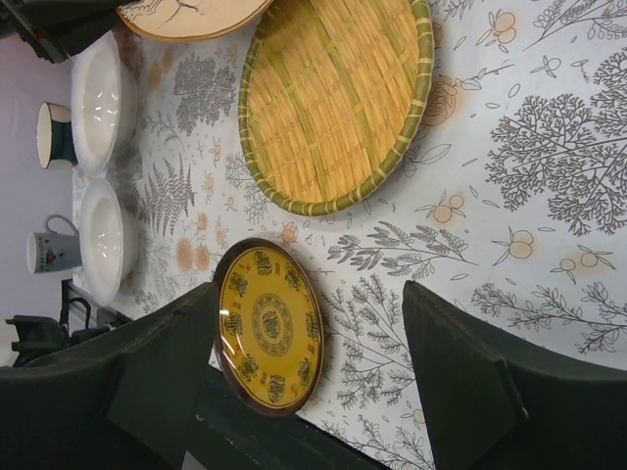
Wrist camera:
(1) Identify whether the amber plate at x=270, y=342 is left or right of the gripper in the image.
Solution: Left
(2) If the gripper moves 10 cm in the direction it points, is it still short of the amber plate at x=270, y=342, or not?
Solution: Nope
